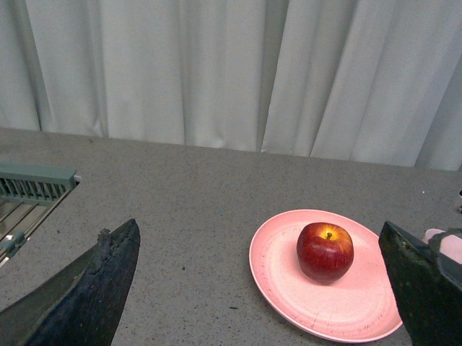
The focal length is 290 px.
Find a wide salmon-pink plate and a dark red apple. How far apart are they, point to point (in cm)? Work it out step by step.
Wide salmon-pink plate: at (273, 270), depth ≈ 42.5 cm
Dark red apple: at (325, 251), depth ≈ 37.8 cm
Difference in the image plane ≈ 7.3 cm
Depth difference = 42.5 − 37.8 = 4.7 cm
Distance = √(difference in the image plane² + depth difference²) = √(7.3² + 4.7²) = 8.7 cm
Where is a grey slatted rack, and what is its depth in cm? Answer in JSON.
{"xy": [28, 190], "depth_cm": 61.6}
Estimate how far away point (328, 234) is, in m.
0.397
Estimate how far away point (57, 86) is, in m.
0.698
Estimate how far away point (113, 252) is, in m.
0.080
